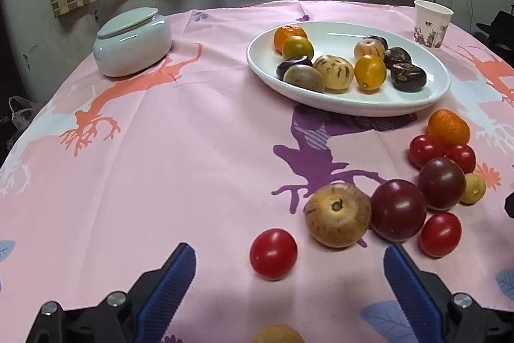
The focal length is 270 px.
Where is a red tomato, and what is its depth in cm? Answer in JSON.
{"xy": [272, 250], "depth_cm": 14.1}
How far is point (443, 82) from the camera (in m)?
0.261
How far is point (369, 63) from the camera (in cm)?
25.7
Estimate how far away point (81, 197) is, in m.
0.184
